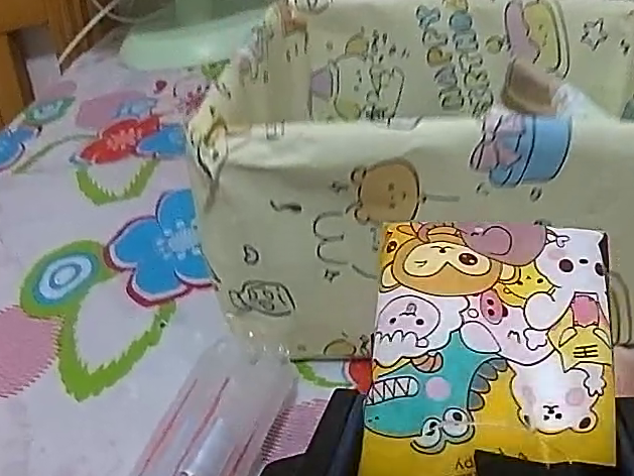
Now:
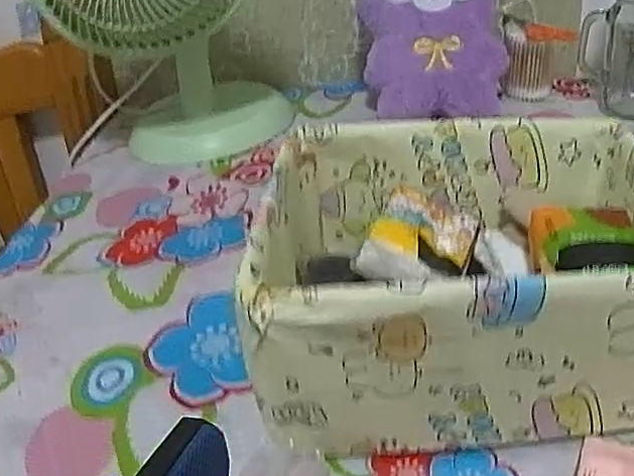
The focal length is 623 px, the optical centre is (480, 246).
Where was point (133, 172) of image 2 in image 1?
[120, 78]
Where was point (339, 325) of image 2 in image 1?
[308, 170]
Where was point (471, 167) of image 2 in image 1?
[482, 45]
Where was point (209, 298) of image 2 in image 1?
[181, 191]
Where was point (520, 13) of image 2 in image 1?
out of view
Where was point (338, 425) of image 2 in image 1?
[308, 314]
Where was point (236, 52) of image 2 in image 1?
out of view
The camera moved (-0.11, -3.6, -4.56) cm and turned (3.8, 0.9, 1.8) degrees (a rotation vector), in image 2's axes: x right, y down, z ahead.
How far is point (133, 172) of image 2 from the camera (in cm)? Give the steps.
Same point in image 1: (120, 78)
Lens distortion: too large to triangulate
Depth ~ 50.0 cm
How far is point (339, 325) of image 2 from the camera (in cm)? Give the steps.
Same point in image 1: (308, 170)
Lens distortion: too large to triangulate
Depth ~ 21.4 cm
